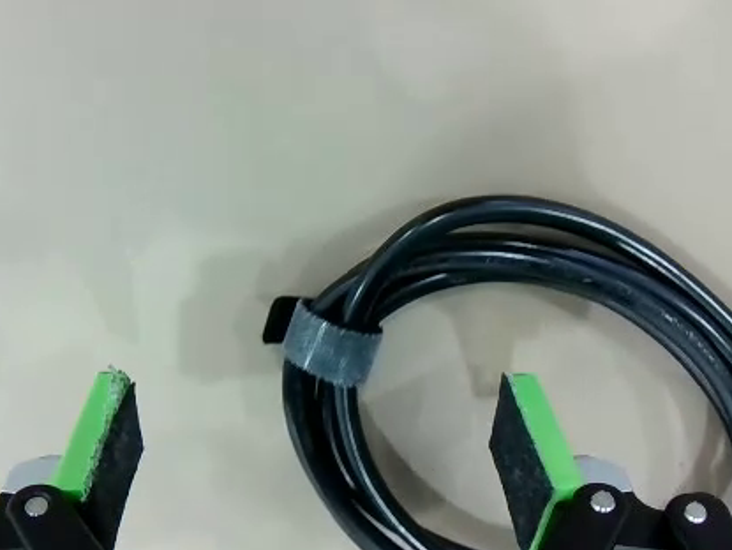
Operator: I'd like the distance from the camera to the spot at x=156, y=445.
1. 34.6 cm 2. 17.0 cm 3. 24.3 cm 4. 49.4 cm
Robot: 2. 17.0 cm
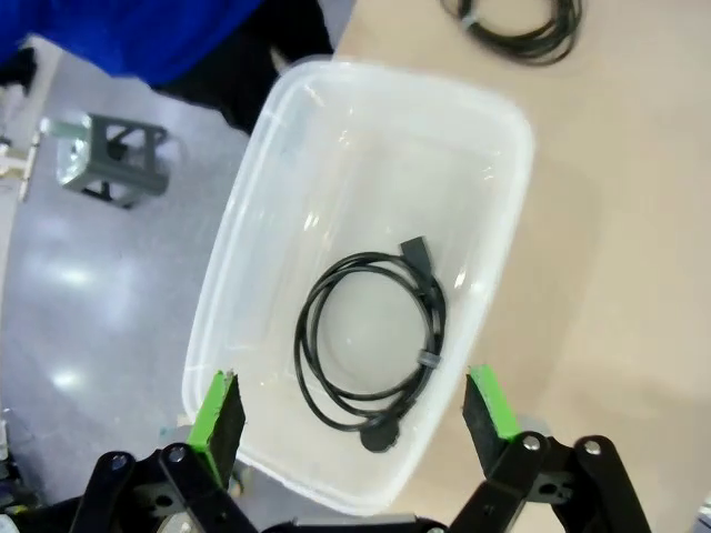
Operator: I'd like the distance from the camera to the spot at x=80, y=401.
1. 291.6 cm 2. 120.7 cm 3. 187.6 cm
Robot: 3. 187.6 cm
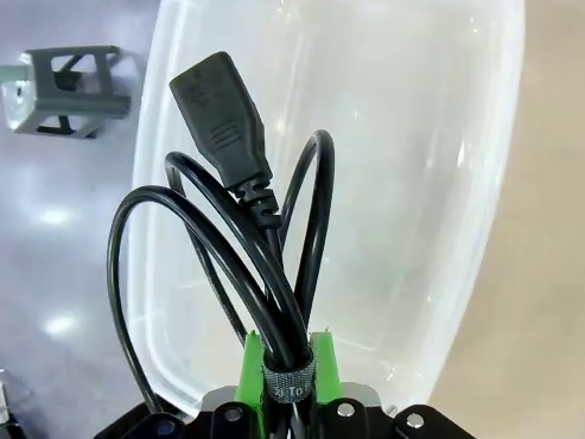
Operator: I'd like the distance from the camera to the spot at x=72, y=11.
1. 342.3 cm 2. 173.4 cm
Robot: 2. 173.4 cm
